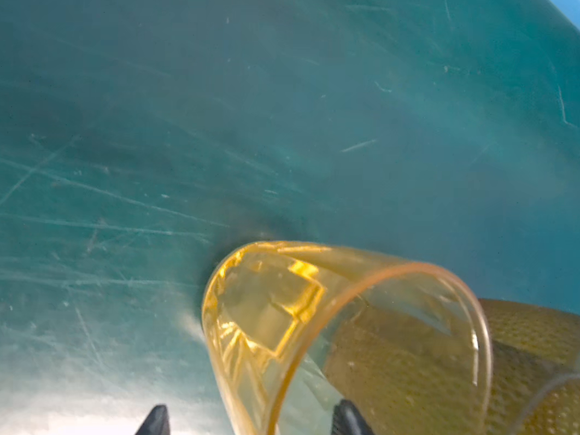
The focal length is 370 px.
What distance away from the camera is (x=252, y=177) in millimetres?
175

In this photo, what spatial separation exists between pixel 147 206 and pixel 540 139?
28.0 centimetres

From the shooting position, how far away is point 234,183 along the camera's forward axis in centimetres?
17.1

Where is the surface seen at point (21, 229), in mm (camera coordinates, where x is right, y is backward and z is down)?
(-102, -129, 4)

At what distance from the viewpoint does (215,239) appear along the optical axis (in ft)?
0.556

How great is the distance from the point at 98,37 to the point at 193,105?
0.143 ft

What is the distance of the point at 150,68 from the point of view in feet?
0.475

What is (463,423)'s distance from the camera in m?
0.132

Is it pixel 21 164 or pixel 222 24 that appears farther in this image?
pixel 222 24

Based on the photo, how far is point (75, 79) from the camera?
13.1 centimetres

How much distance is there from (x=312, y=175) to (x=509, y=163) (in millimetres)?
161

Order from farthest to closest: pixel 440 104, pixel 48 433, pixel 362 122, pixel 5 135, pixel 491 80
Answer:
1. pixel 491 80
2. pixel 440 104
3. pixel 362 122
4. pixel 48 433
5. pixel 5 135

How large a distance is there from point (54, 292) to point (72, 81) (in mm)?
78

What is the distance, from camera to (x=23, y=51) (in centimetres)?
12.2

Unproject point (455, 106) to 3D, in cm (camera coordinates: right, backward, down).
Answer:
(10.1, -23.8, -6.4)

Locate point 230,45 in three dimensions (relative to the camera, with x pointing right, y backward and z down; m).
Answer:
(-0.028, -0.160, -0.072)

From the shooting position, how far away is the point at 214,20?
0.155 meters

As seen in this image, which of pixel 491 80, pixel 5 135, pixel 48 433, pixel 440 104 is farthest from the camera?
pixel 491 80

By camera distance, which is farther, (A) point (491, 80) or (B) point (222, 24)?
(A) point (491, 80)

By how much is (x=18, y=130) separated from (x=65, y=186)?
0.97 inches

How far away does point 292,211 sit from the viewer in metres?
0.189

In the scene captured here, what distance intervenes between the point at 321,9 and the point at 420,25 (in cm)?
6.7
